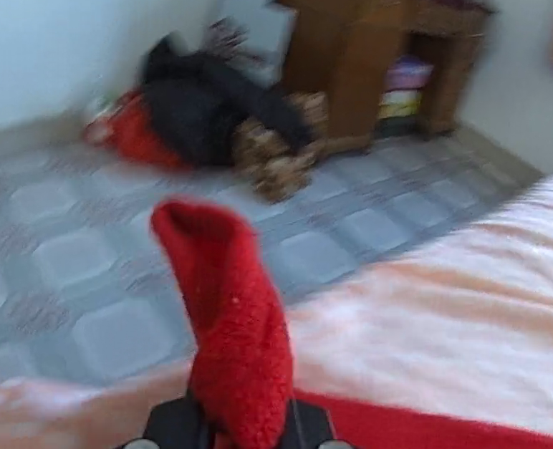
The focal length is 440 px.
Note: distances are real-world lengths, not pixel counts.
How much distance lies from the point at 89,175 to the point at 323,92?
81.4cm

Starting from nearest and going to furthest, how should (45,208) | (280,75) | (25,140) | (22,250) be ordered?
(22,250) < (45,208) < (25,140) < (280,75)

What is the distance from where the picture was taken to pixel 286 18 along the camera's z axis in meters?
1.428

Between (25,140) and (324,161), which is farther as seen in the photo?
(324,161)

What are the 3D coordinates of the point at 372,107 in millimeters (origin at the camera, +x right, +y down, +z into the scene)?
(366, -444, 1590)

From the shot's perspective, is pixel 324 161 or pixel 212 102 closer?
pixel 212 102

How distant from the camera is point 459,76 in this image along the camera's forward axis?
6.274ft

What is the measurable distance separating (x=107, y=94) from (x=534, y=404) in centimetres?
155.8

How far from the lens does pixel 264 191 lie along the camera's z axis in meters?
1.360

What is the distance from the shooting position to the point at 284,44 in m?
1.478

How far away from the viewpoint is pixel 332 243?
4.090 ft

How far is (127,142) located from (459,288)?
4.115 feet

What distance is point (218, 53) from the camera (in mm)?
1558

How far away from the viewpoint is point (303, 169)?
140.0cm

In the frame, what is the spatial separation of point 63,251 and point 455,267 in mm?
971

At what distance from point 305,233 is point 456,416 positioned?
1.099 meters

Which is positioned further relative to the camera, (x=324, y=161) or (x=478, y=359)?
(x=324, y=161)

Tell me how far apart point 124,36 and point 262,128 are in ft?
1.953

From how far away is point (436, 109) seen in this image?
1.927 metres

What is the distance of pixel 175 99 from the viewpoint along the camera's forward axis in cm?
130.9

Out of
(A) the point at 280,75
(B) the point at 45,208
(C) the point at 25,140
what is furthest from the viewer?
(A) the point at 280,75

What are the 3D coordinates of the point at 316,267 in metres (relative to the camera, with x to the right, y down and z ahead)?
(0.107, 0.112, 1.149)

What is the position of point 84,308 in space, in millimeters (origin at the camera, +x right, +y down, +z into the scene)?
(-415, 179, 877)
